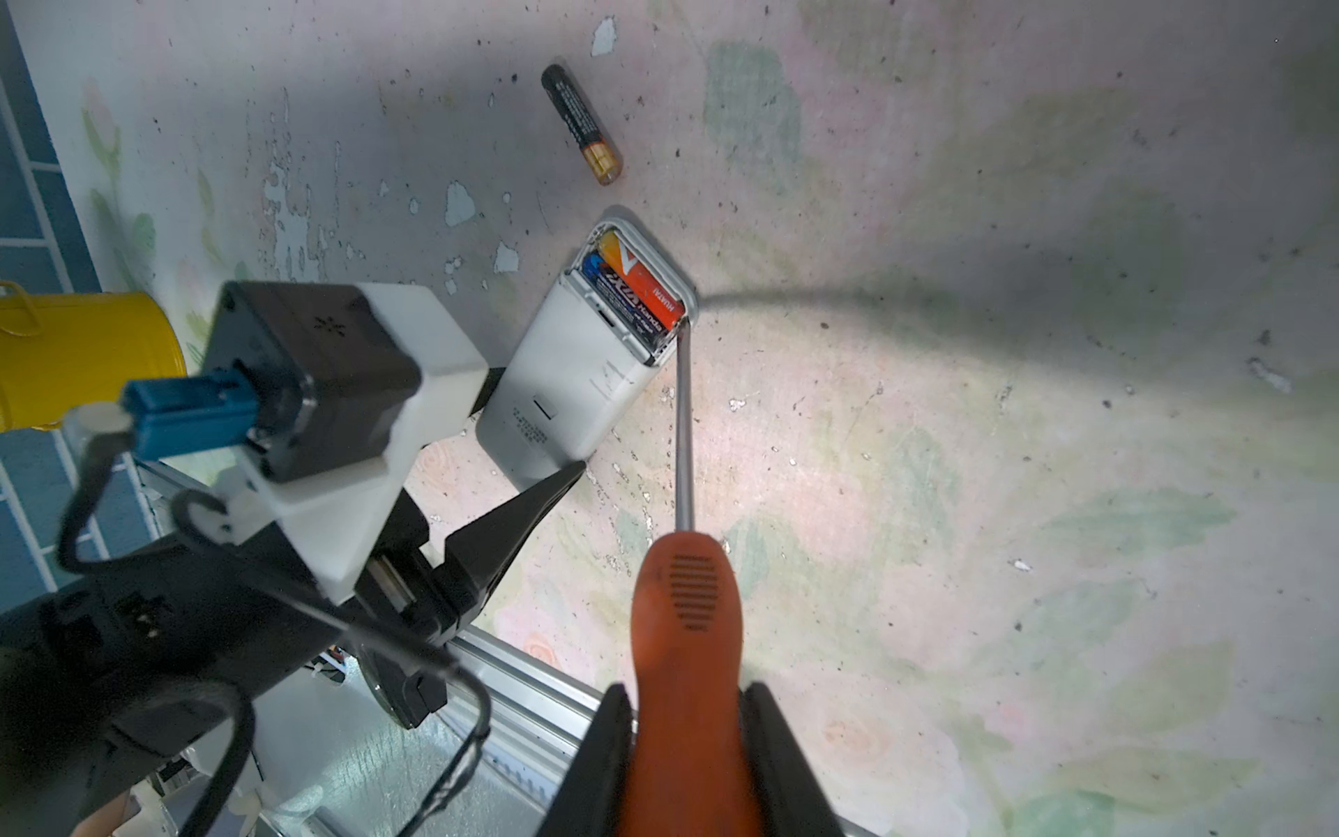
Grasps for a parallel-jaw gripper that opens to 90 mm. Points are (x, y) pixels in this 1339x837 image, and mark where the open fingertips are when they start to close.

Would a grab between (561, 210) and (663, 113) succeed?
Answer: Yes

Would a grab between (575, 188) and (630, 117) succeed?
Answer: Yes

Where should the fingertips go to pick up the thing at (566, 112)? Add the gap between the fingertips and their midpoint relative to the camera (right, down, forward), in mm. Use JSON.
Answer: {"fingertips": [[562, 158], [613, 94]], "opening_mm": 32, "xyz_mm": [-37, -115, 187]}

